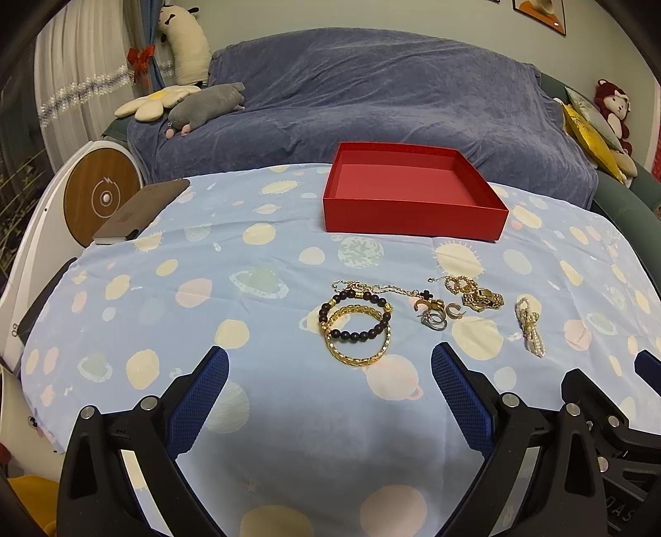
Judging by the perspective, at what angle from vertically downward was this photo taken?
45 degrees.
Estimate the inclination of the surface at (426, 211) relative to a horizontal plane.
90 degrees.
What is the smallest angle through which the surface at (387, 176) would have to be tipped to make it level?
1 degree.
